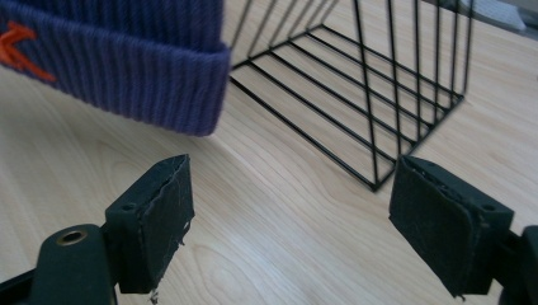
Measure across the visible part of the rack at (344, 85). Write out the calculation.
Actual size ≈ 22.0 cm
Edge pixels: (245, 95), (463, 95)
Size in the image = 463 − 245 = 218 px
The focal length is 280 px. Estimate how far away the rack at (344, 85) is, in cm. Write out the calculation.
Depth = focal length × actual size / size in the image = 280 × 22.0 / 218 = 28.3 cm
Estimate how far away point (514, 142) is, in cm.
24.4
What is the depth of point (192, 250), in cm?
17.9
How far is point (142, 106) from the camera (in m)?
0.18
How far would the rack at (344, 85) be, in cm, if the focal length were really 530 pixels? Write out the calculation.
Depth = focal length × actual size / size in the image = 530 × 22.0 / 218 = 53.5 cm
